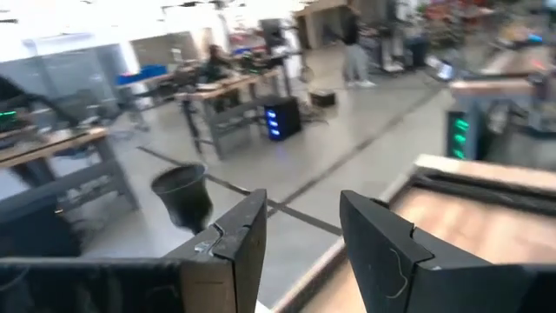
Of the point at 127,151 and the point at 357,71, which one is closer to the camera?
the point at 127,151

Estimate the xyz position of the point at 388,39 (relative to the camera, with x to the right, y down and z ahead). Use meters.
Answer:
(2.126, -2.327, 5.461)

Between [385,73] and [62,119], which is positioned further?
[385,73]

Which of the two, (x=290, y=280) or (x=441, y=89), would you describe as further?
(x=441, y=89)

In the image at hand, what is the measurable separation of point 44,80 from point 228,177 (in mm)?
3631

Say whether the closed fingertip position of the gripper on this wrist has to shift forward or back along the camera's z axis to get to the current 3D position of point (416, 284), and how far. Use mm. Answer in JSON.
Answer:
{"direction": "back", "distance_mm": 52}

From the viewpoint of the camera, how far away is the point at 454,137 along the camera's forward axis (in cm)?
205.9

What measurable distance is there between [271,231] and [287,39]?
3.660 m

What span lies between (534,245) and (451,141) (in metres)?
1.835

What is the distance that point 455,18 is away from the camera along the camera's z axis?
5264 mm

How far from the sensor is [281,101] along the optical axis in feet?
12.809

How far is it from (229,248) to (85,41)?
586.8cm

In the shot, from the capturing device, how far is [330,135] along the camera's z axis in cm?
377.5

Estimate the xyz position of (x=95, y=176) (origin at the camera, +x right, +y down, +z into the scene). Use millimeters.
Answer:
(-1766, 165, 2667)

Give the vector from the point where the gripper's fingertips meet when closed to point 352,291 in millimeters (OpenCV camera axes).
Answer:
(115, 210, 373)

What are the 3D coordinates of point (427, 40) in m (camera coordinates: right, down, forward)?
(2.858, -2.284, 5.387)

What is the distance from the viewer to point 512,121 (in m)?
2.321

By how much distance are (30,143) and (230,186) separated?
1.772 metres

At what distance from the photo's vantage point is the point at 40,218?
213.4 centimetres

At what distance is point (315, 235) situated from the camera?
2.011 metres

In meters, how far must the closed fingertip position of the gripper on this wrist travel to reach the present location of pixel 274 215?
2.278

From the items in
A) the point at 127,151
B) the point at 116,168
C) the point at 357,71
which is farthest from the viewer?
the point at 357,71

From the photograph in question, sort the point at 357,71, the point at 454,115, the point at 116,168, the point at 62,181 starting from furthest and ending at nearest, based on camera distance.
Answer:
the point at 357,71 > the point at 116,168 > the point at 62,181 > the point at 454,115

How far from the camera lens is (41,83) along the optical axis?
4.357 metres

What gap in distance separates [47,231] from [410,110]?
429.4cm

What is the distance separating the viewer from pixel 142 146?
4.942 metres

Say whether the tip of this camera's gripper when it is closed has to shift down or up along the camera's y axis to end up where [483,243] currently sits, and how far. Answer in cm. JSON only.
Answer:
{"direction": "down", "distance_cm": 13.8}
